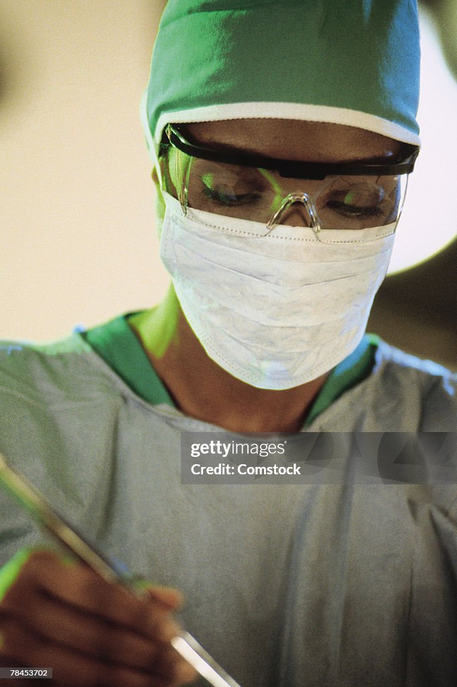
Give me the width of the glasses nose bridge, please.
0.025m
How long is the safety glasses physically?
0.145m
